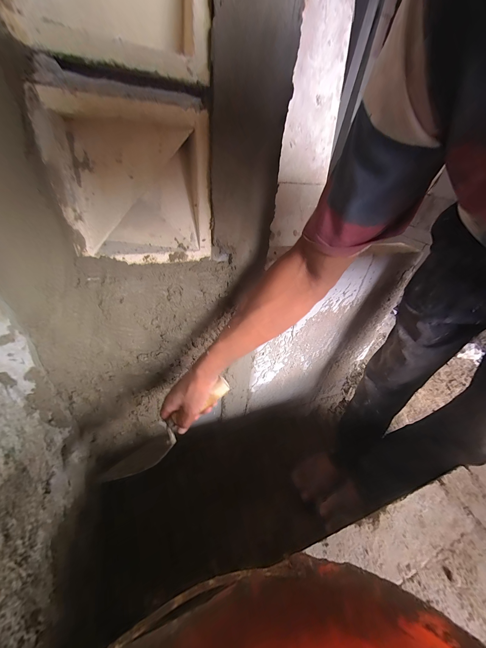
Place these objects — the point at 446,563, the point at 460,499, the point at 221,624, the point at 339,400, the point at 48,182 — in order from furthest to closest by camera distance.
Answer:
the point at 339,400, the point at 460,499, the point at 446,563, the point at 48,182, the point at 221,624

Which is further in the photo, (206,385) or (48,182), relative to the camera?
(206,385)

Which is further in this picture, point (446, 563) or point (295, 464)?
point (295, 464)

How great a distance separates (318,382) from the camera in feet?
2.679

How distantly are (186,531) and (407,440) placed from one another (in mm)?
659

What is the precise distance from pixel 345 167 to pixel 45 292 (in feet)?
1.378

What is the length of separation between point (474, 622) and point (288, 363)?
0.493 meters

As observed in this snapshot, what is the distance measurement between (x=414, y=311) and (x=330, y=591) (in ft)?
1.626

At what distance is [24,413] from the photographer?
375 millimetres

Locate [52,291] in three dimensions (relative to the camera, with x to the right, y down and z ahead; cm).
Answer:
(-28.2, -4.8, 33.9)

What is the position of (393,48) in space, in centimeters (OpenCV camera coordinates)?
(10.6, -19.4, 16.2)

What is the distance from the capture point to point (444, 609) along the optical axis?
0.303 m

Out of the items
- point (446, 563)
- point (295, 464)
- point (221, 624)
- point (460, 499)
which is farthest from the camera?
point (295, 464)

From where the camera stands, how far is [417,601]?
0.191m

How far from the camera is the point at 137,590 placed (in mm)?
529

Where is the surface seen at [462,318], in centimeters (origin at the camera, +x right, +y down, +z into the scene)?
(42.2, -1.1, 44.2)

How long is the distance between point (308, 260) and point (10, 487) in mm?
515

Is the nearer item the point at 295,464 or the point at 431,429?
the point at 431,429

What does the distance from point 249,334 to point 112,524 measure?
67.3cm

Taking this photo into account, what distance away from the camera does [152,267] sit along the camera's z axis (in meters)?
0.372

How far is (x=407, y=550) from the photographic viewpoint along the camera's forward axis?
347mm

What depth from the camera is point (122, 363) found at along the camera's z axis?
1.500 feet

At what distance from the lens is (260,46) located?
0.260m
